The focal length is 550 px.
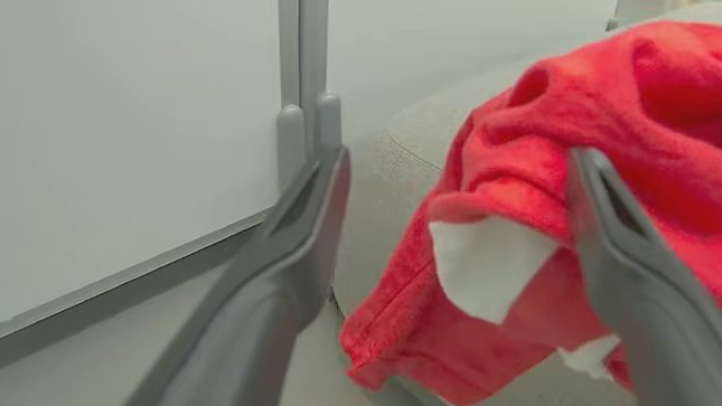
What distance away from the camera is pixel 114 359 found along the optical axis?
72.4cm

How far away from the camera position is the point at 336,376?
0.705 meters

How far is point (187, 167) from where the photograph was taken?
2.367ft

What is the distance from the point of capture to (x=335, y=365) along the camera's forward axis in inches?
28.34

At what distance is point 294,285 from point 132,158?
0.640 m

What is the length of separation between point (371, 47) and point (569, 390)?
0.583 meters

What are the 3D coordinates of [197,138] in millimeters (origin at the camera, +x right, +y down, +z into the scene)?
(-200, -83, 710)

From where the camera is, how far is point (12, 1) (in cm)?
51.1

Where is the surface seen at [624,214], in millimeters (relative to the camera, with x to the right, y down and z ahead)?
(43, 2, 85)

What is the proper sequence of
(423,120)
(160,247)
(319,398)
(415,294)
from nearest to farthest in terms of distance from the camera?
1. (415,294)
2. (423,120)
3. (319,398)
4. (160,247)

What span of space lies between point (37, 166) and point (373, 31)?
0.463 metres

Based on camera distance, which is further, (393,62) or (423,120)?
(393,62)

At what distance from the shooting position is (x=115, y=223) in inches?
27.38

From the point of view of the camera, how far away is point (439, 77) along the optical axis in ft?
3.198

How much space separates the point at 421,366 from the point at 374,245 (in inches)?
13.81

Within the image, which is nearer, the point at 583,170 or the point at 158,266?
the point at 583,170

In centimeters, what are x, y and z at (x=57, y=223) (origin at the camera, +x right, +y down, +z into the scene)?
(-32.6, 1.9, 64.7)

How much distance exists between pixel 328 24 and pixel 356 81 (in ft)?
0.376

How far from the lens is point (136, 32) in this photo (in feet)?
1.957

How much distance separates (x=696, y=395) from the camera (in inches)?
2.33

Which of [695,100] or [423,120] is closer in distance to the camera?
[695,100]

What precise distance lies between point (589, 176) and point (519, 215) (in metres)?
0.018

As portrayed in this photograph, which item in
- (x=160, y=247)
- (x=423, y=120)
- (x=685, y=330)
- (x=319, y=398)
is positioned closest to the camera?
(x=685, y=330)
